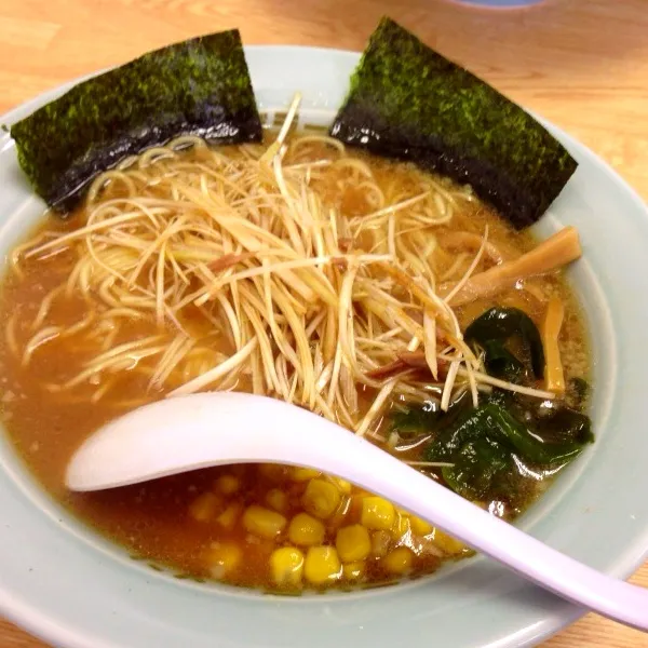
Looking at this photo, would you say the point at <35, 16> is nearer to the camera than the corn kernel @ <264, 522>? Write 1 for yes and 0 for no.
0
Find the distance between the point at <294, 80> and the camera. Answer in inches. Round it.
14 in
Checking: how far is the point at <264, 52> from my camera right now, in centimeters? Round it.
35 cm
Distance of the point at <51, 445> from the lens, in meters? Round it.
0.27 m
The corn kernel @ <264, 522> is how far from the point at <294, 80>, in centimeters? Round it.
16 cm
